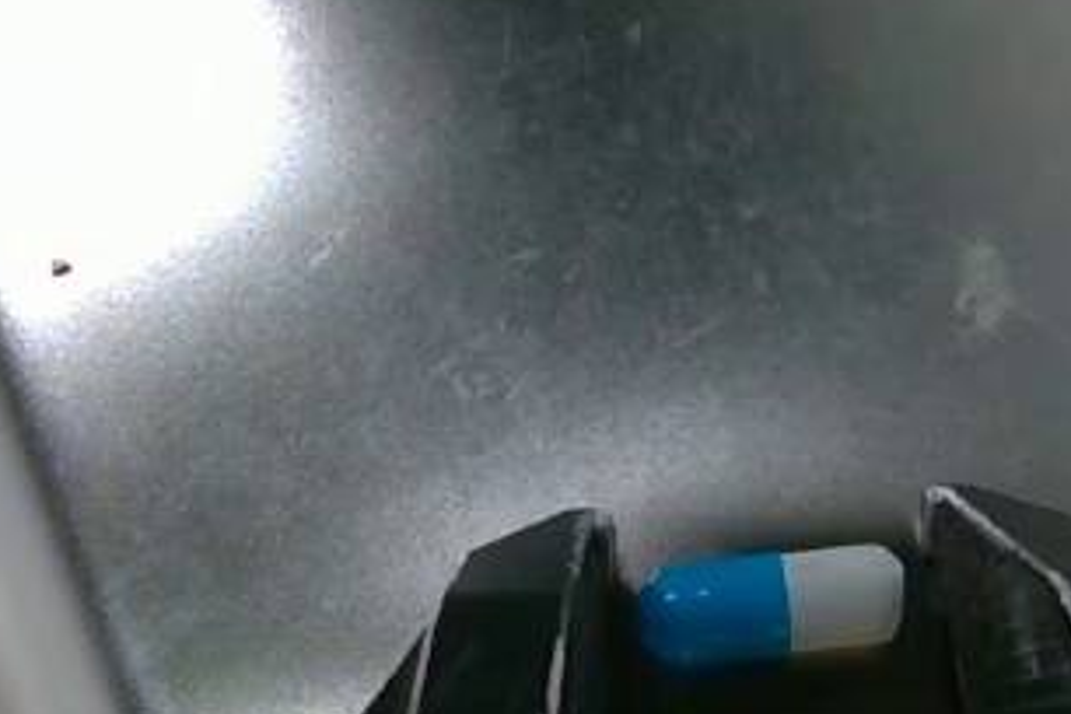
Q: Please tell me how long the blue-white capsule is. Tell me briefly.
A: The length of the blue-white capsule is about 20 mm.
